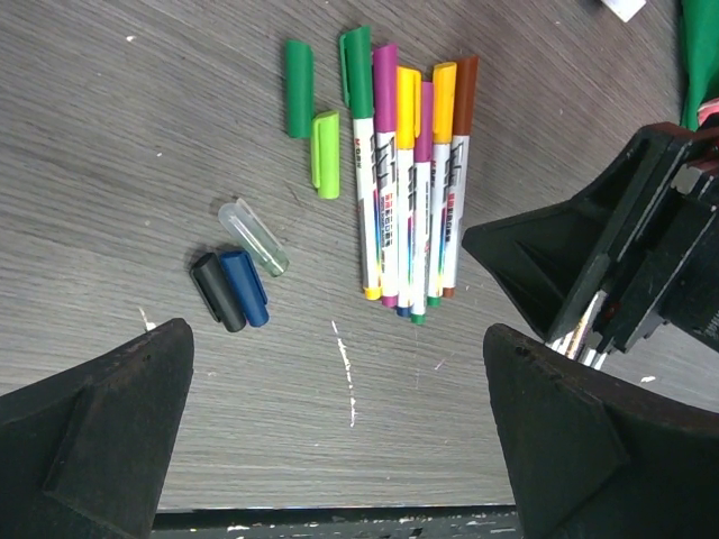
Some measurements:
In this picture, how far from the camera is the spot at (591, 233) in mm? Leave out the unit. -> 211
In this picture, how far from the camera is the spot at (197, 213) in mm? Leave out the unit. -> 220
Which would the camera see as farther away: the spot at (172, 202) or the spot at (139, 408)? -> spot at (172, 202)
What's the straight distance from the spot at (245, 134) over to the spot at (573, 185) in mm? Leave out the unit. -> 243
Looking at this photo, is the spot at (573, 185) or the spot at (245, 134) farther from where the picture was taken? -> spot at (573, 185)
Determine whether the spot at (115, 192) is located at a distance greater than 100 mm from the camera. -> Yep.
